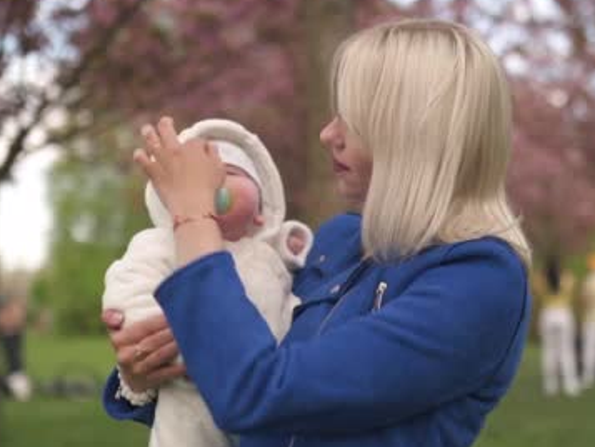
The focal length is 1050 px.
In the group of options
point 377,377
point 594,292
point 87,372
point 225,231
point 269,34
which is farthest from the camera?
point 87,372

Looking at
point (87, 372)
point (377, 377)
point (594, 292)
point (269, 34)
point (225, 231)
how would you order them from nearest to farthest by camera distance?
point (377, 377) → point (225, 231) → point (269, 34) → point (594, 292) → point (87, 372)

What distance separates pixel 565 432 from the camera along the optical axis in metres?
10.5

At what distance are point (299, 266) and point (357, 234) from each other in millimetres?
137

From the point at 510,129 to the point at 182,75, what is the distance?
7.69 meters

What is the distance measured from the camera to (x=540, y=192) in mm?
27228

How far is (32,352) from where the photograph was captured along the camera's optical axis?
98.7 feet

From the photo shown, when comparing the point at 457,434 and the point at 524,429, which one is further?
the point at 524,429

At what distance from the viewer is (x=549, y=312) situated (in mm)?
14695

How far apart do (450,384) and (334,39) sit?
14.3ft

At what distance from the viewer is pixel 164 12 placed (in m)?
10.9

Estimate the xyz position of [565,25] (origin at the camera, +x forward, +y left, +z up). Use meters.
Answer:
(12.39, -3.21, 2.36)

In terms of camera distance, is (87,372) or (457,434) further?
(87,372)

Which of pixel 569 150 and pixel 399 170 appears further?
pixel 569 150

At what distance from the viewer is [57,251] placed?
48936 millimetres

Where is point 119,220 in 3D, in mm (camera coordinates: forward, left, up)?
(71166, 11823, 175)

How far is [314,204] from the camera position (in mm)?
5675

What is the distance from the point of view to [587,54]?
12.0 meters

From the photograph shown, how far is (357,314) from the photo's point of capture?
1.79m

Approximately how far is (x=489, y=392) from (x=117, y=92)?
7337 millimetres

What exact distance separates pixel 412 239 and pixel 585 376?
15206 mm

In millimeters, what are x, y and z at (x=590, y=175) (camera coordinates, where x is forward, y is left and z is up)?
(20376, -5762, 932)

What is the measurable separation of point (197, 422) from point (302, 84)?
14.0 m
